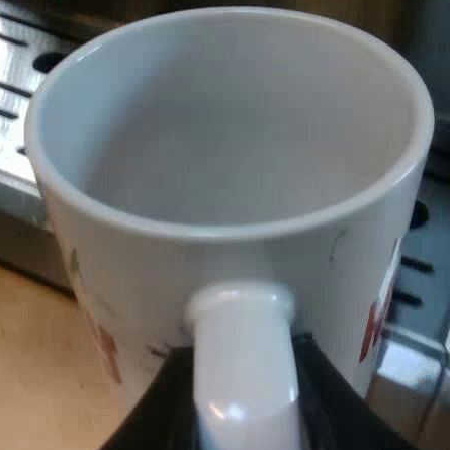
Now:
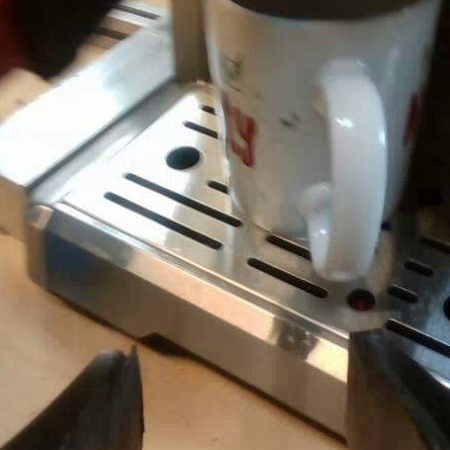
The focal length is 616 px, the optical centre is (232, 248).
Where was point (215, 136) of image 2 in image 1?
[7, 40]
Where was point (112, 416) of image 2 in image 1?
on the gripper
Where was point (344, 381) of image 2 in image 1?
hidden
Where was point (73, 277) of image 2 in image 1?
out of view
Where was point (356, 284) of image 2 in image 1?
hidden
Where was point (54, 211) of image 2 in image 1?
out of view
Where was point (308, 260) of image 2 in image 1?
hidden
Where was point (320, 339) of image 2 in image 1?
hidden
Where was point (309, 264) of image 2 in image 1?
hidden
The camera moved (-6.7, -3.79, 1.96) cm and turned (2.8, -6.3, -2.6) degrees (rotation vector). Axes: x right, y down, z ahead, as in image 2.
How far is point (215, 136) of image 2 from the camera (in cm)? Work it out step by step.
In image 1: (7, 40)
Lens distortion: small
With the camera's turn undone = (7, 40) rotated by (-2.8, 6.3, 2.6) degrees = (92, 71)
Shift in x = 92 − 215 = -123 px
Pixels from centre = 92 − 232 = -140 px
Depth = (focal length × move right − pixels from centre × move ahead) / shift = (616 × (-6.7) − (-140) × 1.96) / (-123) = (-4127.2 − (-274.4)) / (-123) = -3852.8 / (-123) = 31.3 cm
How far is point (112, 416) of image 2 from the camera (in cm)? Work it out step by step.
In image 1: it moves with the camera, so can't triangulate
Depth by eye ≈ 10.5 cm
